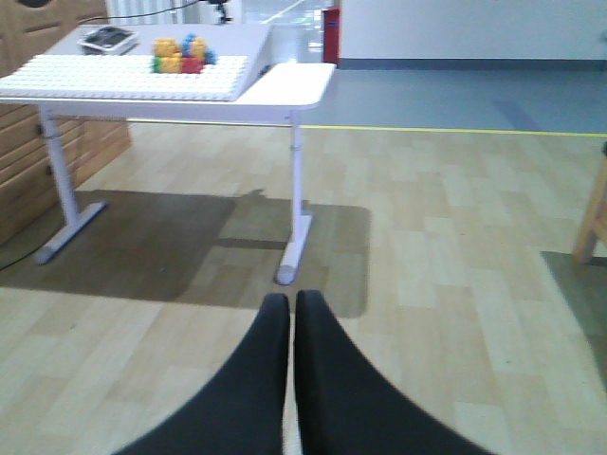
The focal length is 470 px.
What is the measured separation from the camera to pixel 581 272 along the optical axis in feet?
5.336

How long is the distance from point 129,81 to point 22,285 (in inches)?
32.39

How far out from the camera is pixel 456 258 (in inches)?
67.57

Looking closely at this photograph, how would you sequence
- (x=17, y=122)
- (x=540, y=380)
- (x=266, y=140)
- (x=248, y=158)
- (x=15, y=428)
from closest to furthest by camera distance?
1. (x=15, y=428)
2. (x=540, y=380)
3. (x=17, y=122)
4. (x=248, y=158)
5. (x=266, y=140)

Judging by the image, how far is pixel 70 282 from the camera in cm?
163.1

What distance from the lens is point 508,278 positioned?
5.264 feet

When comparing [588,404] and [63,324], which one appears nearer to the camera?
[588,404]

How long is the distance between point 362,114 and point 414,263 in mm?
1869

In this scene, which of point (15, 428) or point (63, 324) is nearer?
point (15, 428)

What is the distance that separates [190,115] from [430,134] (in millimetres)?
1978

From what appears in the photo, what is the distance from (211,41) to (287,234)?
30.67 inches

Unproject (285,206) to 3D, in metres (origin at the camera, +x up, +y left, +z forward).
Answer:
(0.005, 0.035, 2.117)

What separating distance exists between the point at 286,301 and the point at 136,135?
3.074 m

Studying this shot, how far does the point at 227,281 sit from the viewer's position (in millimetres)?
1615

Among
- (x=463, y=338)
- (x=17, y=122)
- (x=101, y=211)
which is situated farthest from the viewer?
(x=101, y=211)

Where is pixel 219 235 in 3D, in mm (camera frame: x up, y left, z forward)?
(-114, 295, 1888)

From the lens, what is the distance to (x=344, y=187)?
228.9cm

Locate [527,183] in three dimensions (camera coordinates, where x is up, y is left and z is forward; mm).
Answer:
(116, -1137, 2281)

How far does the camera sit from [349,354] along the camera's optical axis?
3.41 inches

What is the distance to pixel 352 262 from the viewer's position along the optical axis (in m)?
1.706

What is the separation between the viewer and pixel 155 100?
1.331m

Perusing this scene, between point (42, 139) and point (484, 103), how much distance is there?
9.659ft

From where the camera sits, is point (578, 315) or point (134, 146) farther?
point (134, 146)
